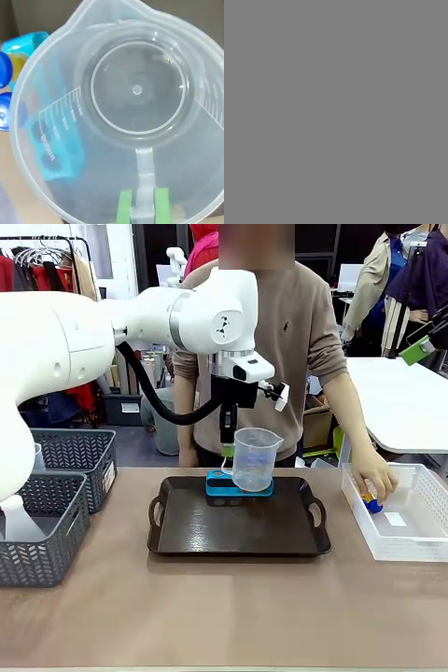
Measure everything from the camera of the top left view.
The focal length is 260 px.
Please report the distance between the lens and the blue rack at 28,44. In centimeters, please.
25.5 centimeters
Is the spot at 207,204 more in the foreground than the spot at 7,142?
Yes
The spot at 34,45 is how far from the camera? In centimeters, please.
25.9 centimeters
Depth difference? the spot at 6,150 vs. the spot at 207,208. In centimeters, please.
26.4 centimeters
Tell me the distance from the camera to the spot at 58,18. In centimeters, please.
29.6 centimeters
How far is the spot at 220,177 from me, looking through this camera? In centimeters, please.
11.0 centimeters
